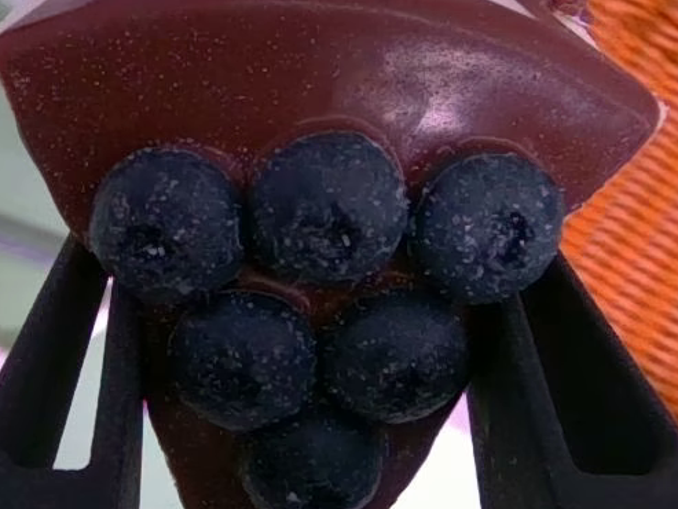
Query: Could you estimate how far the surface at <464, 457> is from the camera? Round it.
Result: 14 inches
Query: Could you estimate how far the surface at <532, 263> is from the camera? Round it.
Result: 3 inches
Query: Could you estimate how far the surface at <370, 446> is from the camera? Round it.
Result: 4 inches
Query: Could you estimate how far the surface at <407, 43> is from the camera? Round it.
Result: 3 inches
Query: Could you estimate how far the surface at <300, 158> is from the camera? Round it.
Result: 3 inches
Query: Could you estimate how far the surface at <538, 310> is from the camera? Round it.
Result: 4 inches
